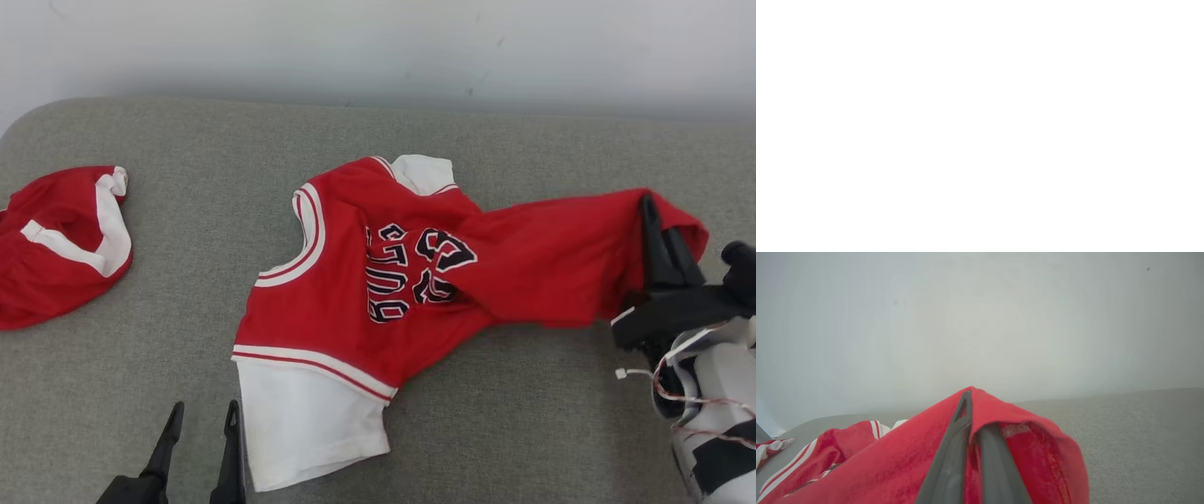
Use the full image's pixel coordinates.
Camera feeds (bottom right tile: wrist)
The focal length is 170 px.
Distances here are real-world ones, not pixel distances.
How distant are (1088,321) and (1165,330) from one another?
164 mm

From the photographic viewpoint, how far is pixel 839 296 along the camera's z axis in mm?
464

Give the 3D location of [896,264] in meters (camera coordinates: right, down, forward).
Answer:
(-0.208, -0.312, 0.402)

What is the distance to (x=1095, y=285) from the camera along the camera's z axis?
1.136 ft

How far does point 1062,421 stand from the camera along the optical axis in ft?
0.88

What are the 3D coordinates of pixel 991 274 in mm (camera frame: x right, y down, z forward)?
(22, -263, 375)

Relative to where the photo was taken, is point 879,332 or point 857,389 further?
point 857,389

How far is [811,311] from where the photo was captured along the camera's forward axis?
502 mm

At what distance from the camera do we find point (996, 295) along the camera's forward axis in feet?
1.28

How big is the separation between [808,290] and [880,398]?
1.259 feet

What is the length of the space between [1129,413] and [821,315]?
0.81 m

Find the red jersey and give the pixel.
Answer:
(902,458)

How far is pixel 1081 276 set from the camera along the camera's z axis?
0.34 m

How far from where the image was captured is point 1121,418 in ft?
0.81

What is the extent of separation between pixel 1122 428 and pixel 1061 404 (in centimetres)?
10.3

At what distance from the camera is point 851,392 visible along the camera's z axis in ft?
2.02

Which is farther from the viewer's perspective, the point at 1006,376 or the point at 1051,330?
the point at 1006,376

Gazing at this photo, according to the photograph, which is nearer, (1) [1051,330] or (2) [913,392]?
(1) [1051,330]
